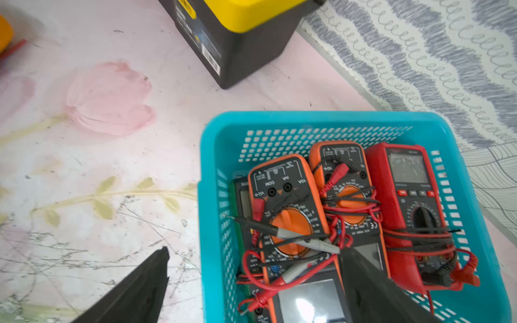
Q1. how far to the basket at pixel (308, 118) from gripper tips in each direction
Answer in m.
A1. right by 0.060 m, up by 0.032 m and forward by 0.138 m

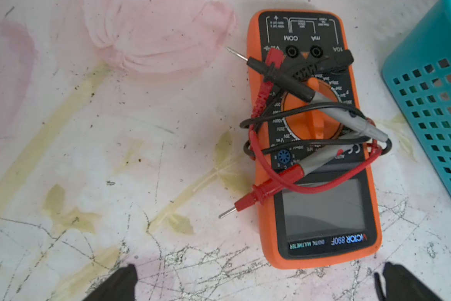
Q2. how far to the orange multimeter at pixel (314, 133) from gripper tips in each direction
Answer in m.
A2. right by 0.036 m, up by 0.010 m and forward by 0.092 m

